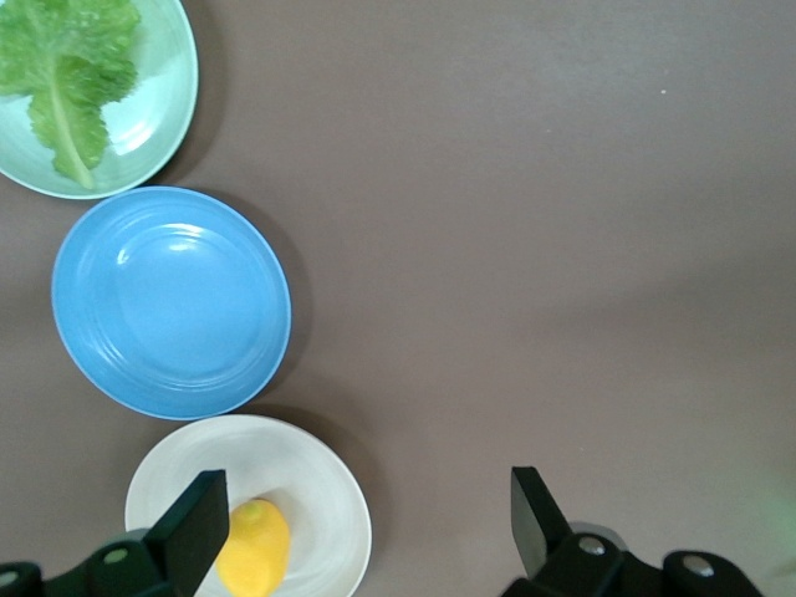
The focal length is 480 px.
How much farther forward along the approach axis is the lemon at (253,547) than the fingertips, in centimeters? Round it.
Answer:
21 centimeters
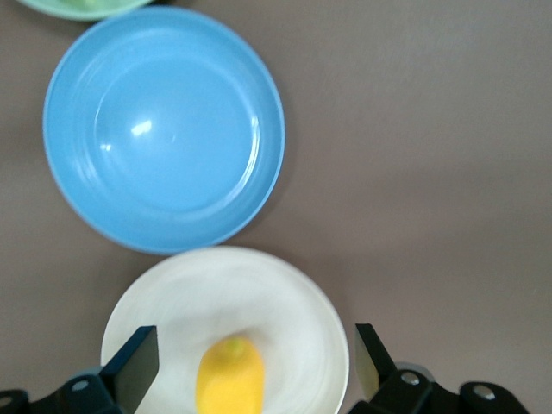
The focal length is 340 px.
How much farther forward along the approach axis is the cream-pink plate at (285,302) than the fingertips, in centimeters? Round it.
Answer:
14 centimeters
